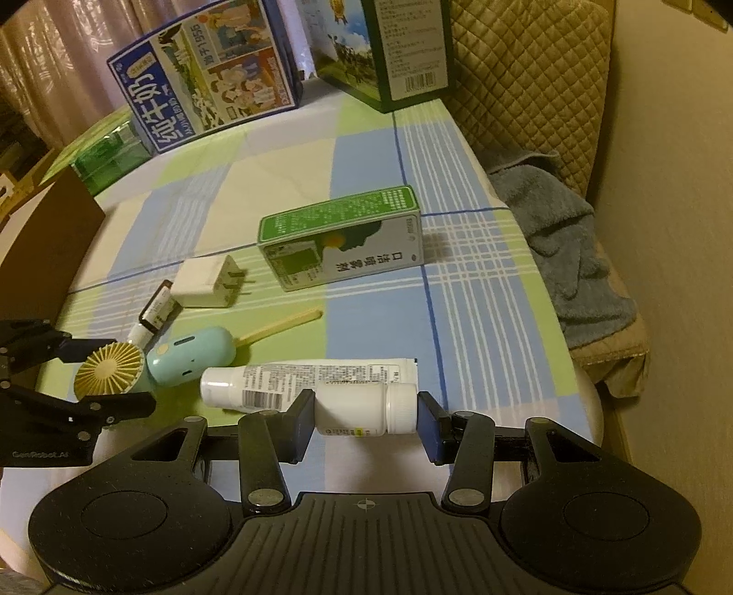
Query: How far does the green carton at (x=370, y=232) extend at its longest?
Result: The true length of the green carton at (x=370, y=232), not its pixel size, is 0.115 metres.
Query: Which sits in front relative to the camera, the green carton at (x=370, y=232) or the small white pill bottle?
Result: Comparing the green carton at (x=370, y=232) with the small white pill bottle, the nearer to the camera is the small white pill bottle.
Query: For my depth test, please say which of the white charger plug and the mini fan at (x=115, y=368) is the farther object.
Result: Comparing the white charger plug with the mini fan at (x=115, y=368), the object at greater depth is the white charger plug.
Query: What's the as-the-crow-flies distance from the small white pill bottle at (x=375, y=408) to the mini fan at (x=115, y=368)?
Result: The 3D distance between the small white pill bottle at (x=375, y=408) and the mini fan at (x=115, y=368) comes to 0.188 metres.
